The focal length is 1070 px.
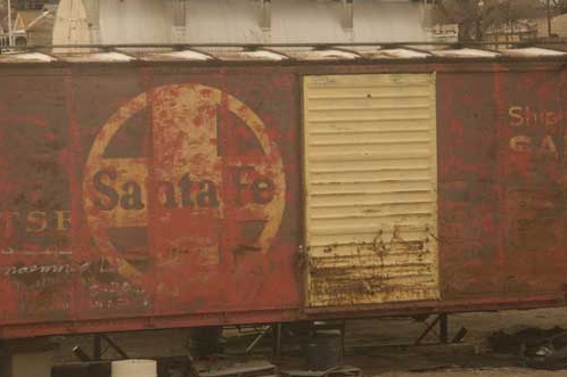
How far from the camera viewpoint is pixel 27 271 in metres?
10.8

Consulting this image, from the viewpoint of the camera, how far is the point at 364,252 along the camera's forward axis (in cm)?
1175

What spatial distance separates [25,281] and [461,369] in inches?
200

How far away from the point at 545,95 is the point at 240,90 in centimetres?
356

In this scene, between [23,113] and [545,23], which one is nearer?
[23,113]

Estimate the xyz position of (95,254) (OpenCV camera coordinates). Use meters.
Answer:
(-1.92, 0.67, 10.96)

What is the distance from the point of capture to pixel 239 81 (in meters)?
11.4

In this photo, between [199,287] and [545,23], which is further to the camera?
[545,23]

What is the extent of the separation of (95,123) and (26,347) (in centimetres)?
239

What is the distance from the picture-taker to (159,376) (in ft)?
38.5

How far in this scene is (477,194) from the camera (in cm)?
1209

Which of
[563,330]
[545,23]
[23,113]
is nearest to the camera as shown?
[23,113]

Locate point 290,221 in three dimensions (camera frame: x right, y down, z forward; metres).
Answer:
(0.08, 0.35, 11.52)

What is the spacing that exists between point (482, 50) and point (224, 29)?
280 inches

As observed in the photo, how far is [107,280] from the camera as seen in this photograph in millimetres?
11001

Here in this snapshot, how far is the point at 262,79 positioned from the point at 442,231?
2641mm

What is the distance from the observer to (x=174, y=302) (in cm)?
1120

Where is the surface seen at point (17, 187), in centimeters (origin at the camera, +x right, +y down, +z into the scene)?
(-267, -1, 1074)

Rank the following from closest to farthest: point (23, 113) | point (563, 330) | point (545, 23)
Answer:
point (23, 113) < point (563, 330) < point (545, 23)

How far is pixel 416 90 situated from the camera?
39.0 ft

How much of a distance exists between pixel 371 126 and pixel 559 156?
228 cm

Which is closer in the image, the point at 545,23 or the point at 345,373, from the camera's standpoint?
the point at 345,373

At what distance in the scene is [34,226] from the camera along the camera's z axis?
1079 cm
